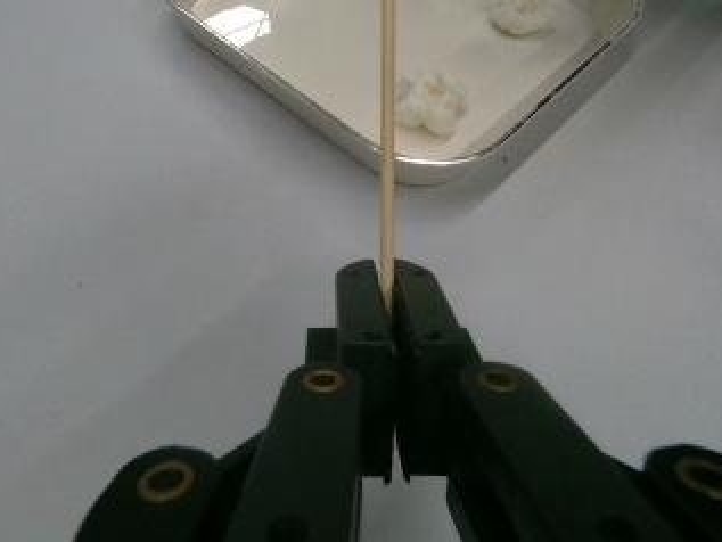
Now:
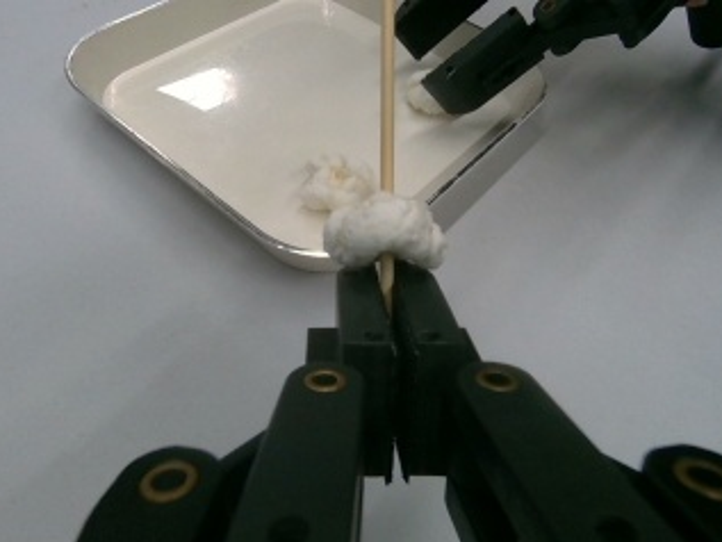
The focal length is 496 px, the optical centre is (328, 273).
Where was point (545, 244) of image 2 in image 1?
[640, 166]
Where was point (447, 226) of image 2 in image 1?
[541, 141]
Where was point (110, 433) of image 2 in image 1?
[228, 324]
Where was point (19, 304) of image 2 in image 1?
[133, 206]
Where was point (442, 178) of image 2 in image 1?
[539, 93]
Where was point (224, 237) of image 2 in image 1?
[321, 150]
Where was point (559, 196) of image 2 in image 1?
[655, 119]
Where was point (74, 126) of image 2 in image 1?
[166, 40]
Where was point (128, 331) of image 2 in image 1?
[237, 234]
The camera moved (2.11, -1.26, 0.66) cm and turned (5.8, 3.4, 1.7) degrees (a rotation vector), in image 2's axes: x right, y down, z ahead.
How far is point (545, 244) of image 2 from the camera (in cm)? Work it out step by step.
Same point in image 1: (640, 166)
Lens distortion: small
With the camera's turn undone = (640, 166) rotated by (-5.8, -3.4, -1.7) degrees = (593, 212)
Shift in x = 593 - 545 = 48 px
Pixels from centre = 593 - 328 = 265 px
Depth = (focal length · move right - pixels from centre · move ahead) / shift = (496 · 2.11 - 265 · 0.66) / 48 = (1046.56 - 174.9) / 48 = 871.66 / 48 = 18.2 cm
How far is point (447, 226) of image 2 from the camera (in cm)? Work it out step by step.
Same point in image 1: (541, 141)
Lens distortion: small
With the camera's turn undone = (541, 141) rotated by (-5.8, -3.4, -1.7) degrees = (500, 190)
Shift in x = 500 - 447 = 53 px
Pixels from centre = 500 - 328 = 172 px
Depth = (focal length · move right - pixels from centre · move ahead) / shift = (496 · 2.11 - 172 · 0.66) / 53 = (1046.56 - 113.52) / 53 = 933.04 / 53 = 17.6 cm
